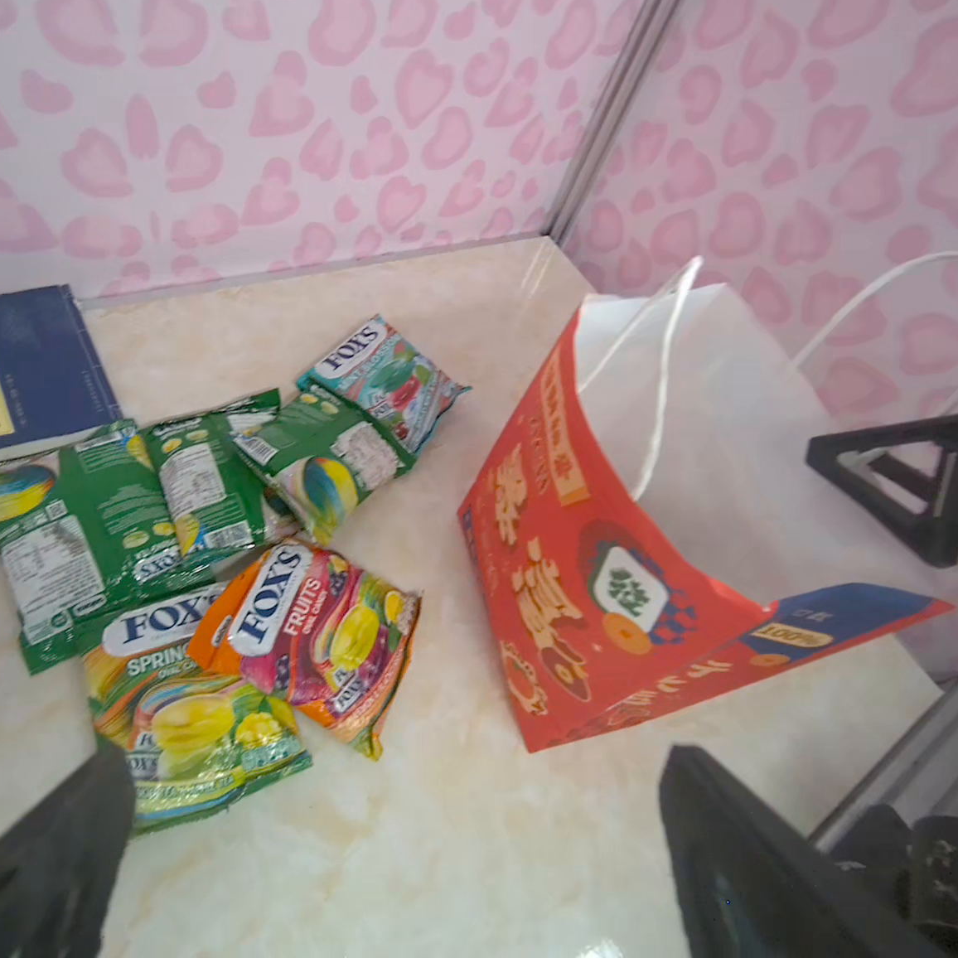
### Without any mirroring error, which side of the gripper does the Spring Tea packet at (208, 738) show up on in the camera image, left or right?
left

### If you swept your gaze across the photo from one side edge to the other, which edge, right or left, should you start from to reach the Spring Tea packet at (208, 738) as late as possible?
right

